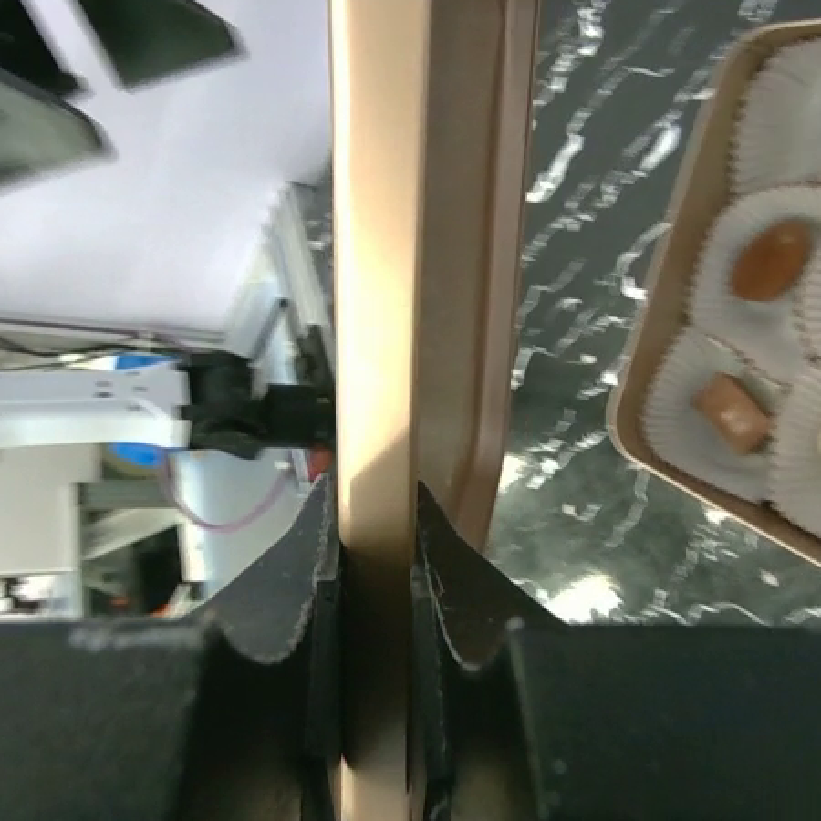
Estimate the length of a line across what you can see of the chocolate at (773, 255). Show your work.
Actual size ≈ 3.6 cm
Opposite edges: (752, 299), (792, 219)
Size in the image = √((792 - 752)² + (299 - 219)²) = 89 px
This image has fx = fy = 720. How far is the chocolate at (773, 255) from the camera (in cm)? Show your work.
Distance from the camera = focal length · actual size / size in the image = 720 · 3.6 / 89 = 29.1 cm
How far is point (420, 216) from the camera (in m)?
0.084
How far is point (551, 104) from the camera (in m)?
0.462
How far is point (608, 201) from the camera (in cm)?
41.4
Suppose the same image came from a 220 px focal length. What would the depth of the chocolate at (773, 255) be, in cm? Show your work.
Distance from the camera = focal length · actual size / size in the image = 220 · 3.6 / 89 = 8.9 cm
